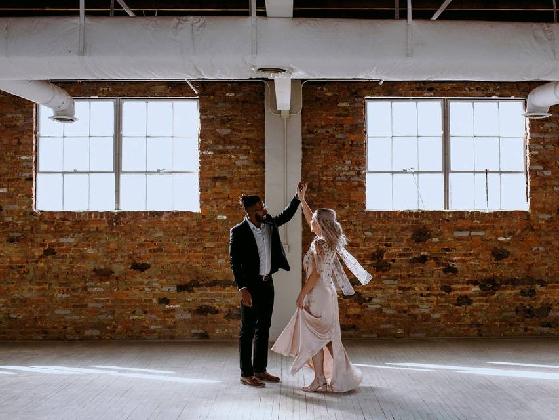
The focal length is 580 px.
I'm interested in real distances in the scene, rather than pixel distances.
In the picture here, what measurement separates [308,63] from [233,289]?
3.61 metres

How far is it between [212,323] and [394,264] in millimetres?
2418

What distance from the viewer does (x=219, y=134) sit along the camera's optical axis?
291 inches

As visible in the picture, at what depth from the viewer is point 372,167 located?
748 cm

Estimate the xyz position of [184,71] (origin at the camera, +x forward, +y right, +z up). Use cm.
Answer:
(467, -76, 110)

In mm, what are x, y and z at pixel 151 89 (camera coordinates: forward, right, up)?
(7432, -1625, 1530)

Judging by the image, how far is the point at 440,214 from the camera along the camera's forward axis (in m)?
7.37

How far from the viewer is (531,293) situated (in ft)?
24.1

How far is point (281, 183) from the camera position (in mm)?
7180

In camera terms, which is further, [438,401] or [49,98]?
[49,98]

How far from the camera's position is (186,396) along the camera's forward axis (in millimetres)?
4803

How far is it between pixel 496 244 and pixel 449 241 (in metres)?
0.60

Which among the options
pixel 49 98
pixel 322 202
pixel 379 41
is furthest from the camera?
pixel 322 202

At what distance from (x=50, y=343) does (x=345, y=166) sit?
13.9ft

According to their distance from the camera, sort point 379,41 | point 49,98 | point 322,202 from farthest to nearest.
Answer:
point 322,202
point 49,98
point 379,41

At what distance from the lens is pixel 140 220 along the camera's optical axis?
7356 mm

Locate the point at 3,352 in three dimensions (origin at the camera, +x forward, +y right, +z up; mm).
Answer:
(6654, -3127, -1616)

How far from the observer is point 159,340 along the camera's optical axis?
7.27 meters

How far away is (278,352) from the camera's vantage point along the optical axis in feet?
16.4

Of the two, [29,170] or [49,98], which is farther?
[29,170]

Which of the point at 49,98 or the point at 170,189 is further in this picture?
the point at 170,189

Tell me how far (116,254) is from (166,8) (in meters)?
3.28

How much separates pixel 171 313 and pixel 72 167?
2.25 metres
